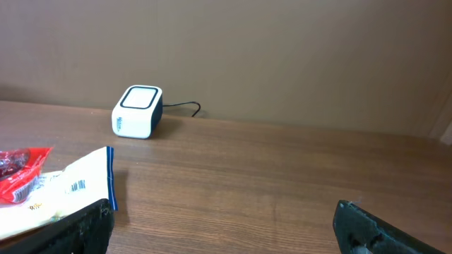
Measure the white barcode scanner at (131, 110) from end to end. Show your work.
Physical span: about 10.7 cm
Edge pixels: (114, 108), (162, 114)
Span in the image = sqrt((162 - 114)^2 + (114 - 108)^2) = 48 px
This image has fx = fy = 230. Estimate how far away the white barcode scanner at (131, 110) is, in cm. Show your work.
Depth = focal length * physical span / span in the image = 230 * 10.7 / 48 = 51.3 cm
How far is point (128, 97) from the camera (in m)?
0.527
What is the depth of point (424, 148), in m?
0.549
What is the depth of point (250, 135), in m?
0.558
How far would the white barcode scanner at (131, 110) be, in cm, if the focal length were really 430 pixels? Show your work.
Depth = focal length * physical span / span in the image = 430 * 10.7 / 48 = 95.9 cm
